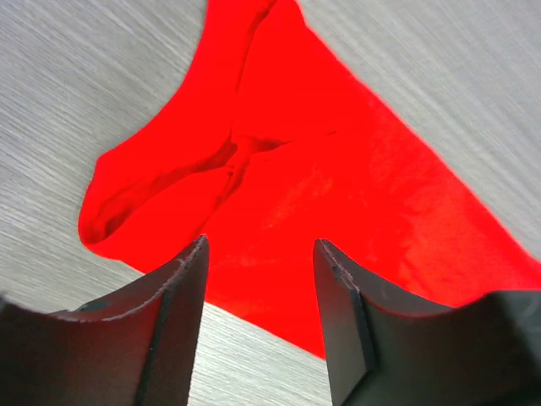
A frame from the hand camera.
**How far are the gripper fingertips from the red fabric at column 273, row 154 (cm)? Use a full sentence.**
The red fabric lies roughly 13.1 cm from the fingertips.

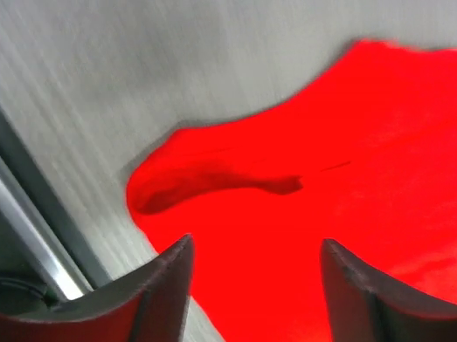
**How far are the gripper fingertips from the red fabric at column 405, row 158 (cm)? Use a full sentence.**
The red fabric lies roughly 21.5 cm from the fingertips.

